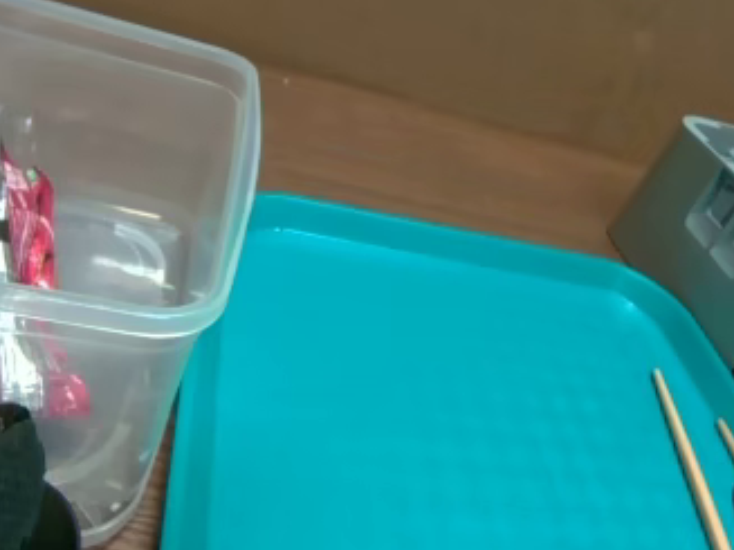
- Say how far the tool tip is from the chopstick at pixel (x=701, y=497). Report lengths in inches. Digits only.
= 12.0
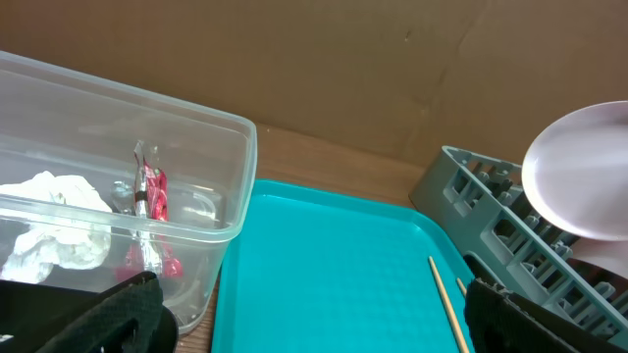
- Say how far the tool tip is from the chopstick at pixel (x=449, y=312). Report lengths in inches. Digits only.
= 12.0
